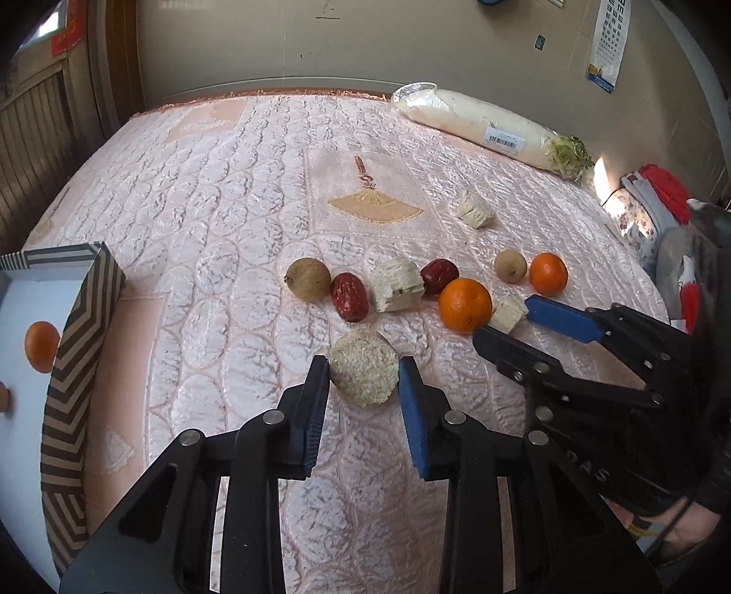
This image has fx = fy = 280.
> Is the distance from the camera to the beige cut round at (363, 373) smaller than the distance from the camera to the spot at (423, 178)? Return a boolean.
True
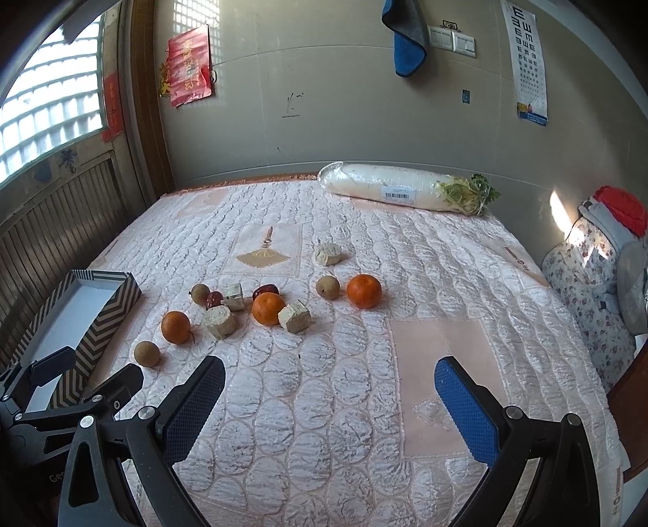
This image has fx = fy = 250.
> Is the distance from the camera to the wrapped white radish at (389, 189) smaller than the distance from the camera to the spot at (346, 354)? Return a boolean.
False
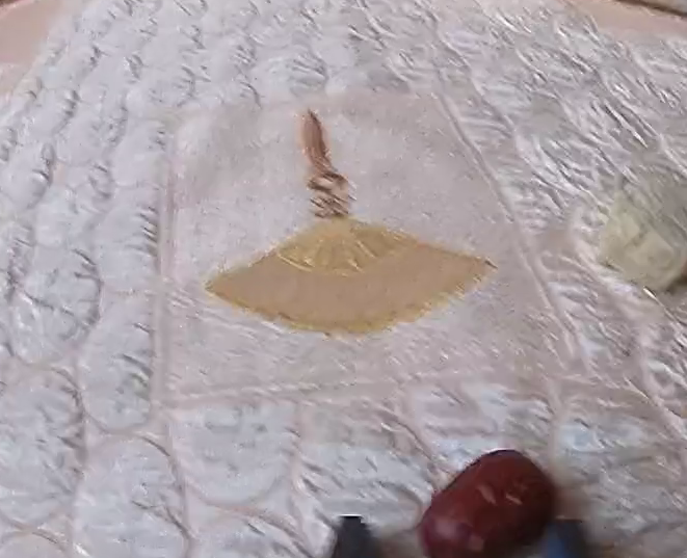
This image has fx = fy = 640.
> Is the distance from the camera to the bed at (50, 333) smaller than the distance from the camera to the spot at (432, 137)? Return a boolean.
True
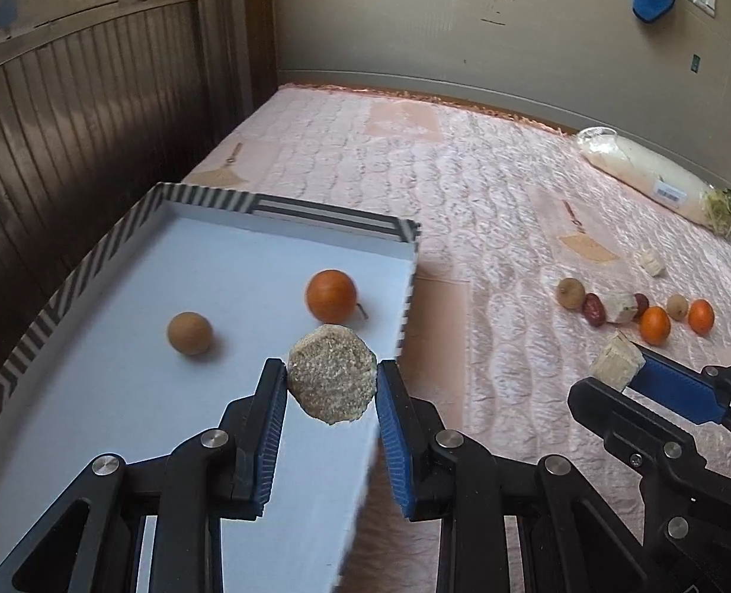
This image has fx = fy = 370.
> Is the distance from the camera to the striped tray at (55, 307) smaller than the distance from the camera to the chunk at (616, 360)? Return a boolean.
False
